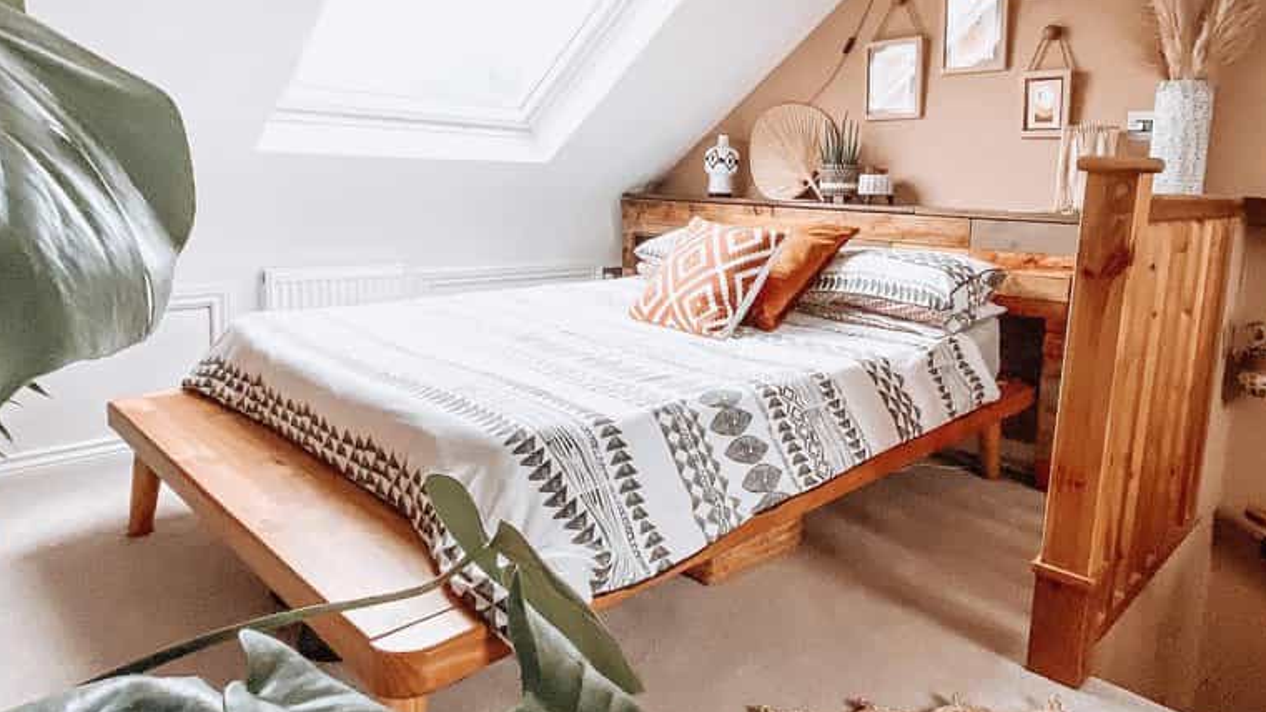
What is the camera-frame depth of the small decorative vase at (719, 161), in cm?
393.8
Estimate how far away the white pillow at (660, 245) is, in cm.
320.6
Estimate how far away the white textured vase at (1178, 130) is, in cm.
260.4
